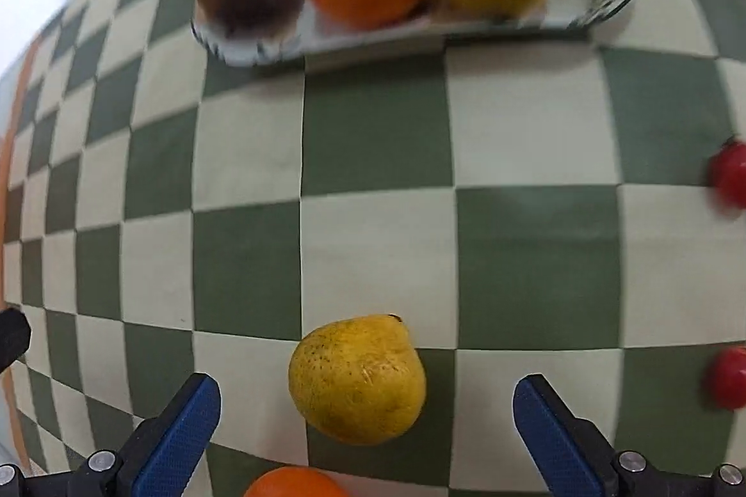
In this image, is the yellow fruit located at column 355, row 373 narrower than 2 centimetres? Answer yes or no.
No.
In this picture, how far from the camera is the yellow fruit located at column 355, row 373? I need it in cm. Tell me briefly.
Roughly 13.8 centimetres.
